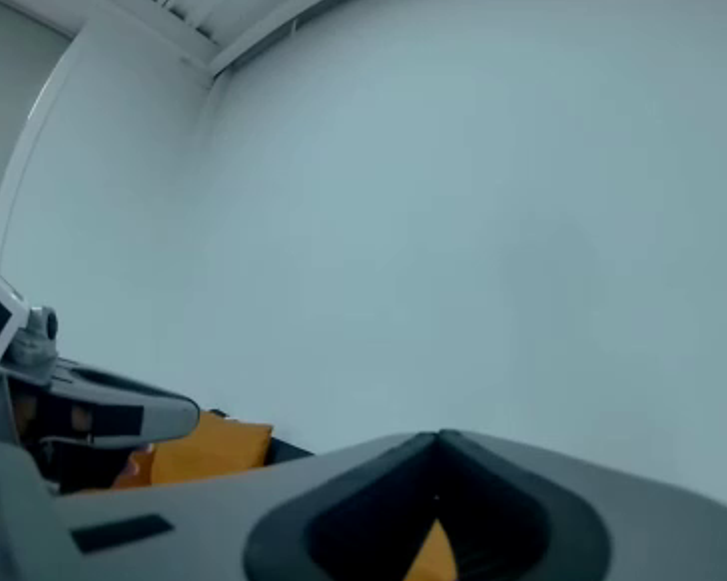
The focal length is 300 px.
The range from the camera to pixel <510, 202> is 24.9 inches.
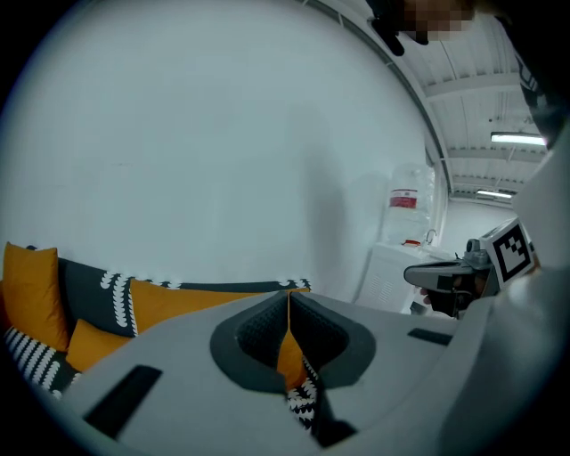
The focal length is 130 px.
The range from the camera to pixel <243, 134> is 15.0 inches.
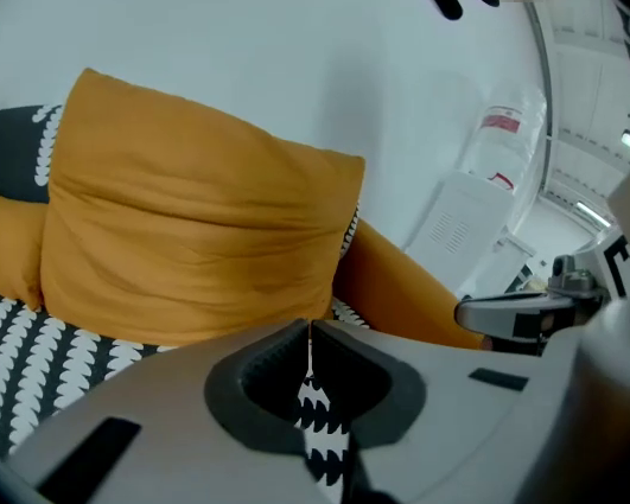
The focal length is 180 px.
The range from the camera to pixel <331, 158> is 11.5 inches.
